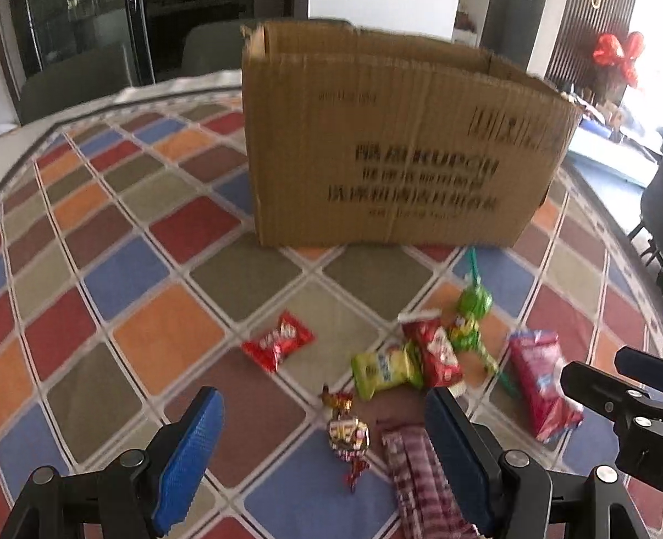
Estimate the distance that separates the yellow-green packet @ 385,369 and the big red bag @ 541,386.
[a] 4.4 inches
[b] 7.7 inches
a

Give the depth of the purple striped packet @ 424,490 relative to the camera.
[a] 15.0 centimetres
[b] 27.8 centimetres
a

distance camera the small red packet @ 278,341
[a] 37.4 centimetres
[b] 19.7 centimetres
b

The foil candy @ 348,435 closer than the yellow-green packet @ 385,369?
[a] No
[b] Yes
b

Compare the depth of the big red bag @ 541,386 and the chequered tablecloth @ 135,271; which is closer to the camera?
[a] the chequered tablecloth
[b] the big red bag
b

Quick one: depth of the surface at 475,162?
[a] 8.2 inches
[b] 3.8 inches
a

